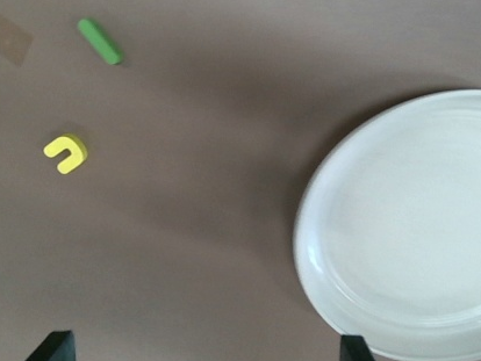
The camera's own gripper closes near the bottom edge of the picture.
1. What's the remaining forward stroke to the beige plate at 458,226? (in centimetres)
13.8 centimetres
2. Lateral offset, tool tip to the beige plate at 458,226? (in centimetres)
Right: 15.8 centimetres
